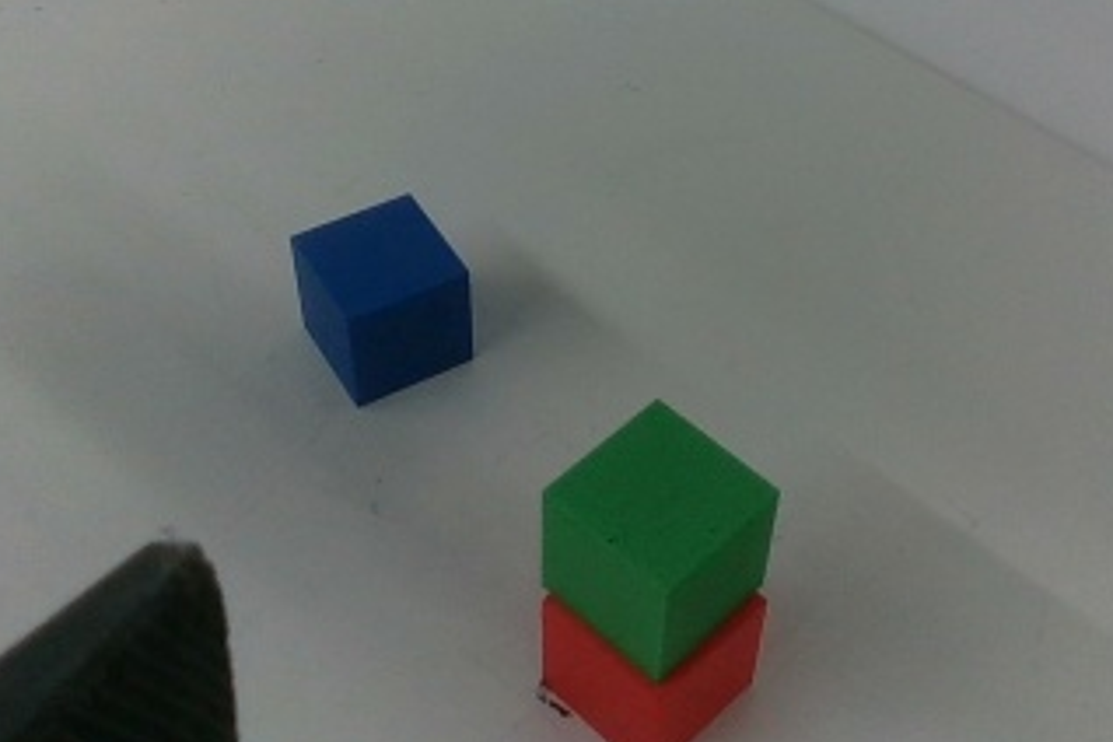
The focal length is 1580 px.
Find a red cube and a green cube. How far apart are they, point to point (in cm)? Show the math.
Red cube: at (649, 715), depth ≈ 47.9 cm
Green cube: at (656, 509), depth ≈ 45.2 cm
Offset in the image plane ≈ 6.7 cm
Depth offset = 47.9 − 45.2 = 2.7 cm
Distance = √(offset in the image plane² + depth offset²) = √(6.7² + 2.7²) = 7.2 cm
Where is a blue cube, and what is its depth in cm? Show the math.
Location: (386, 292)
Edge pixels: (353, 215), (419, 381)
Span in pixels = √((419 − 353)² + (381 − 215)²) = 179 px
Actual span ≈ 6.8 cm
Depth = focal length × actual span ÷ span in pixels = 1580 × 6.8 ÷ 179 = 60.0 cm
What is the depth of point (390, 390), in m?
0.601
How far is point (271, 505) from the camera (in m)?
0.565
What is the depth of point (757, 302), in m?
0.645
